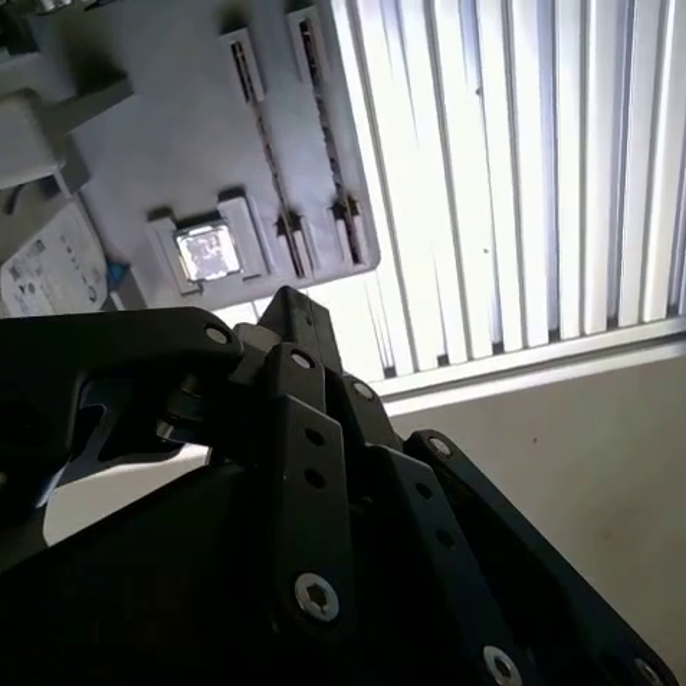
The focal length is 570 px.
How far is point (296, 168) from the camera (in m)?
0.34
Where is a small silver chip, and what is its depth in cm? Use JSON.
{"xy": [209, 258], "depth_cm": 35.8}
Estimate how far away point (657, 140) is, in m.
0.33
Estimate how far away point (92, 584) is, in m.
0.06
